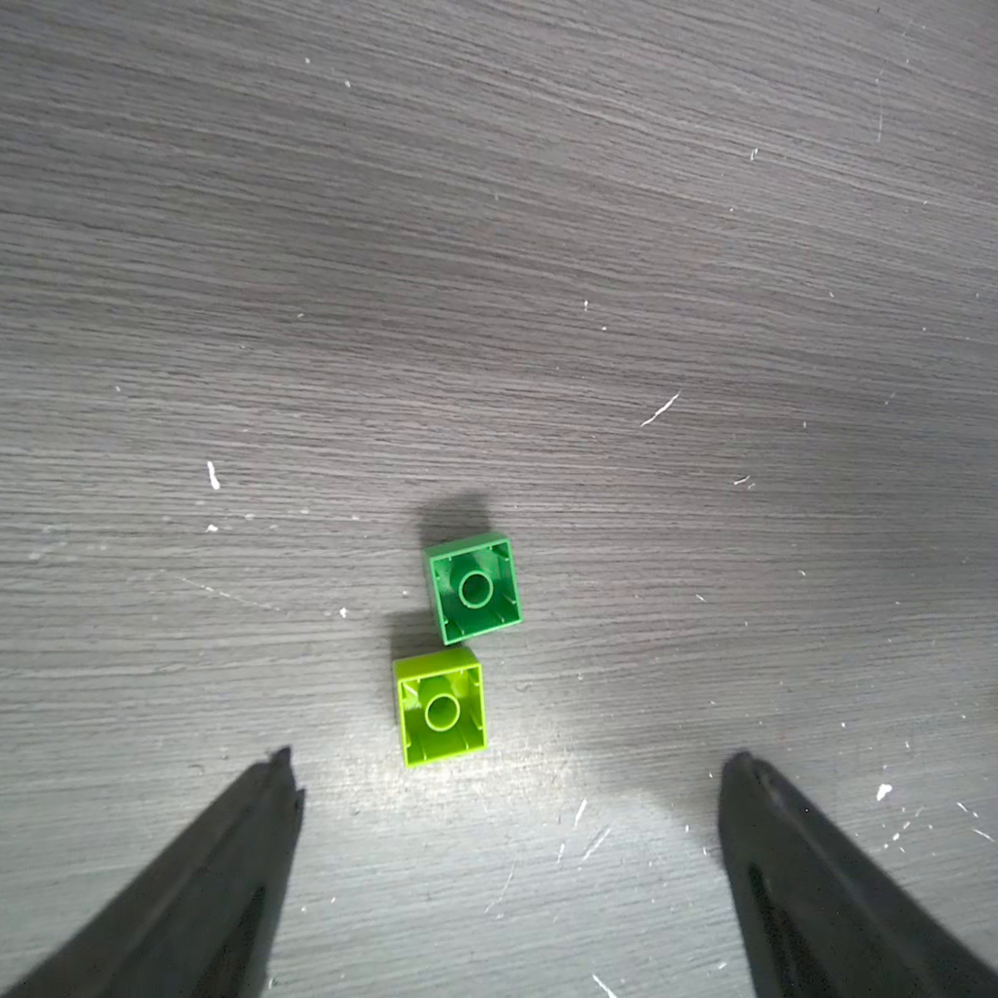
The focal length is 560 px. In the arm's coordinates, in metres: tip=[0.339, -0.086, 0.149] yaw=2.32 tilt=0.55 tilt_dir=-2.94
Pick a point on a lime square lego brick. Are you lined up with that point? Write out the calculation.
Lime square lego brick: pixel (436, 680)
Going straight down, the gripper lands at: (394, 614)
Error right in the picture ≈ 0.014 m
Error up in the picture ≈ -0.022 m
Picture right, in the arm's axes = (cos(yaw), sin(yaw)) = (cos(2.32), sin(2.32)) = (-0.681, 0.732)
Picture up, in the arm's axes = (-sin(yaw), cos(yaw)) = (-0.732, -0.681)
Move = error right × picture right + error up × picture up = 0.014 × (-0.681, 0.732) + (-0.022) × (-0.732, -0.681) = (0.007, 0.025) m
Goal = tip + move = (0.339, -0.086) + (0.007, 0.025) = (0.346, -0.061) m
Distance to move = √(0.007² + 0.025²) = 0.026 m
Lined up (within 0.02 m)? 0.026 ≥ 0.02, so no
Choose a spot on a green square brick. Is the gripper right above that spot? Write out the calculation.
Green square brick: pixel (469, 566)
Going straight down, the gripper lands at: (394, 614)
Error right in the picture ≈ 0.026 m
Error up in the picture ≈ 0.019 m
Picture right, in the arm's axes = (cos(yaw), sin(yaw)) = (cos(2.32), sin(2.32)) = (-0.681, 0.732)
Picture up, in the arm's axes = (-sin(yaw), cos(yaw)) = (-0.732, -0.681)
Move = error right × picture right + error up × picture up = 0.026 × (-0.681, 0.732) + 0.019 × (-0.732, -0.681) = (-0.032, 0.006) m
Goal = tip + move = (0.339, -0.086) + (-0.032, 0.006) = (0.307, -0.080) m
Distance to move = √((-0.032)² + 0.006²) = 0.033 m
Lined up (within 0.02 m)? 0.033 ≥ 0.02, so no
